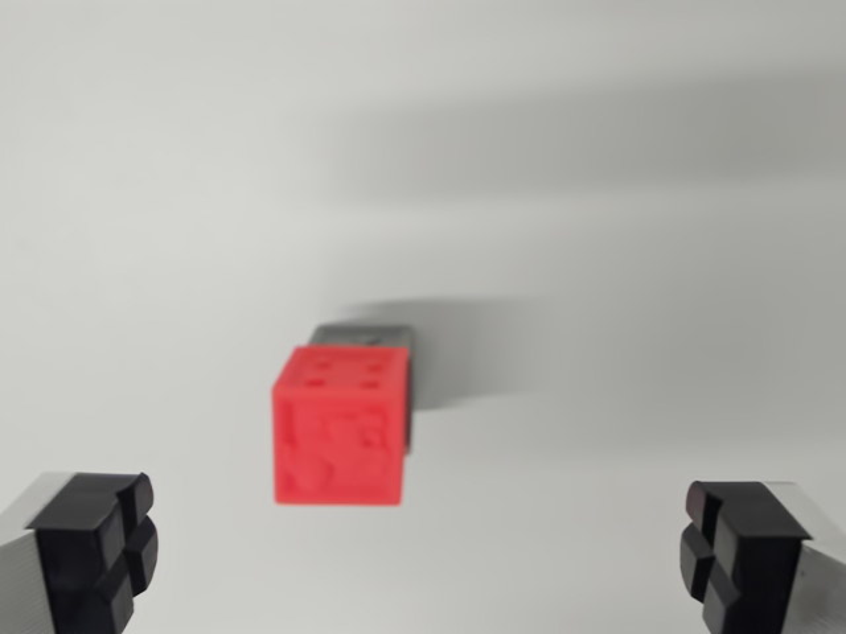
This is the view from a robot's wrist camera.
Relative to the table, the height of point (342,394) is 10.3 centimetres.
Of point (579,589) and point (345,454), point (345,454) is higher.
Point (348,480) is 10.4 centimetres above the table.
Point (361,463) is 10.4 centimetres above the table.
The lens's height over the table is 36.2 centimetres.
